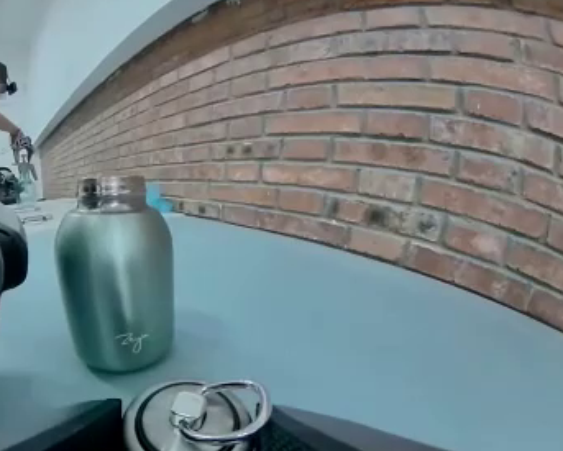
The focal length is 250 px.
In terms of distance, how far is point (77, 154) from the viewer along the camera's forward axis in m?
1.388

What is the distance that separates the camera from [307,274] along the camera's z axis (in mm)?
363

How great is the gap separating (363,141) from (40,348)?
1.887ft

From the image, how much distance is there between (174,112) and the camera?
0.788 meters

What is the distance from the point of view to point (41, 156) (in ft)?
7.129

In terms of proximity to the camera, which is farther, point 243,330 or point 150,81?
point 150,81

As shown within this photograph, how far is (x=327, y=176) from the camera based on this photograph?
0.551 meters

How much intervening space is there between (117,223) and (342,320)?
21.9cm

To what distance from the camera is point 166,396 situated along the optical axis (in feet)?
0.215

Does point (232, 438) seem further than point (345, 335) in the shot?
No

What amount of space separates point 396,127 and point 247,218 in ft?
1.286

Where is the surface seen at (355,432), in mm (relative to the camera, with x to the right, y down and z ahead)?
(27, 58, 60)

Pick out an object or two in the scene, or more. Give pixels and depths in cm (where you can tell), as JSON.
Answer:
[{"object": "bottle", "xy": [114, 281], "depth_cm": 9.9}, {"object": "brick wall", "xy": [457, 123]}]

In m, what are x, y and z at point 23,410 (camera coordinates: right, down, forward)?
(-0.130, 0.093, 0.057)

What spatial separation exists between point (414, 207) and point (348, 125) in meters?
0.197

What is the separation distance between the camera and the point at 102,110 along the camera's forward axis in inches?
43.27

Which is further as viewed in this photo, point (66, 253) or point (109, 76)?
point (109, 76)

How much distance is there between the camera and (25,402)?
0.062 meters
